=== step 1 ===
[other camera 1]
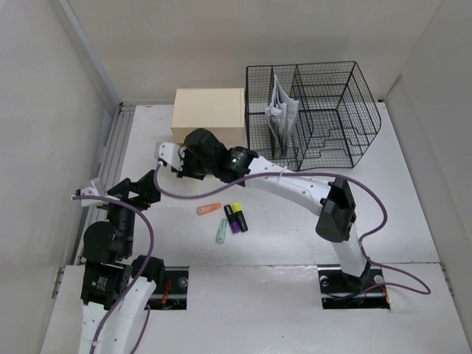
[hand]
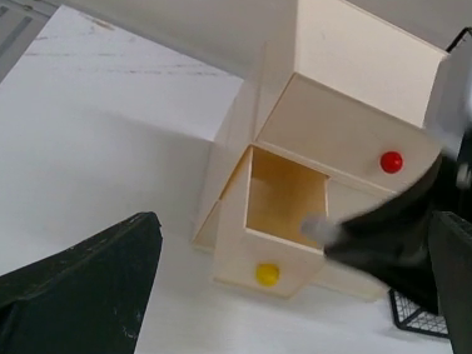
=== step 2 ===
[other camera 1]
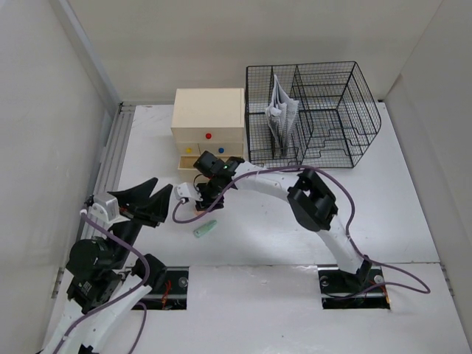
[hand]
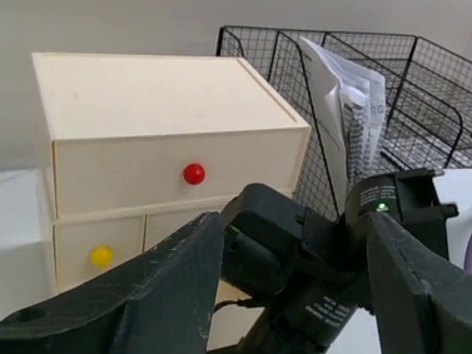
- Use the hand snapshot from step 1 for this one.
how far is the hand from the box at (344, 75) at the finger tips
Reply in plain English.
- Something like 261 millimetres.
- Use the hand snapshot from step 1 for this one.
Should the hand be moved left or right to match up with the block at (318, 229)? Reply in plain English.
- Should be right.
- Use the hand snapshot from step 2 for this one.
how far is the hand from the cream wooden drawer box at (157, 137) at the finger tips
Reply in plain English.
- Roughly 281 millimetres.
